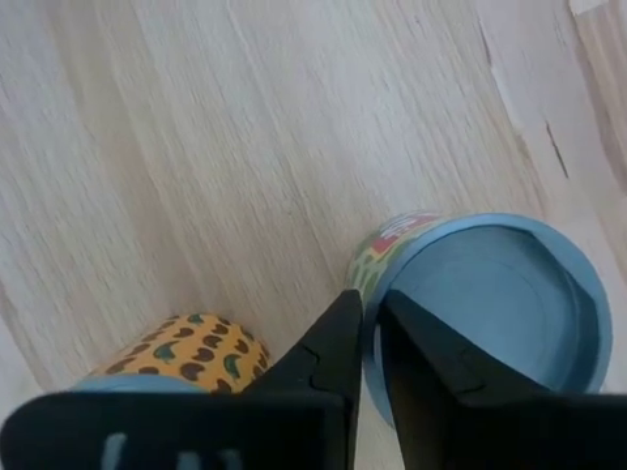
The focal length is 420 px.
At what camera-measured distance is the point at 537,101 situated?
20.2cm

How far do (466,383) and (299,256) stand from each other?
104mm

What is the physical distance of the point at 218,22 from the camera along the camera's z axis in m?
0.156

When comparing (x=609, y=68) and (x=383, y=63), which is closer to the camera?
(x=383, y=63)

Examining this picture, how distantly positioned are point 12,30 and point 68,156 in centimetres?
4.7

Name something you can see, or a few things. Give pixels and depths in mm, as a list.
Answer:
- blue-topped can [498,307]: 114 mm

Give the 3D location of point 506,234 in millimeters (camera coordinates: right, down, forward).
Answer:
(52, 0, 113)

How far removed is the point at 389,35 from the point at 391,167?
0.160ft

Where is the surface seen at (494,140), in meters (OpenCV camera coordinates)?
(0.069, -0.036, 0.161)

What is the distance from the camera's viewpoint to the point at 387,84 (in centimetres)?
15.8

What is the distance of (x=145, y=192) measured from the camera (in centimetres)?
15.9

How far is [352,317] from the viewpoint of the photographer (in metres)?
0.087

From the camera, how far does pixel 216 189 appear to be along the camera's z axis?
159 mm

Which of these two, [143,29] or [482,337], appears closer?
[482,337]

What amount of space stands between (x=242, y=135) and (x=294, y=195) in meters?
0.029

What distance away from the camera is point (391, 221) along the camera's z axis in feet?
0.505

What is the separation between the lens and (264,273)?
0.529ft

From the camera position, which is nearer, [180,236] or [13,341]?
[180,236]
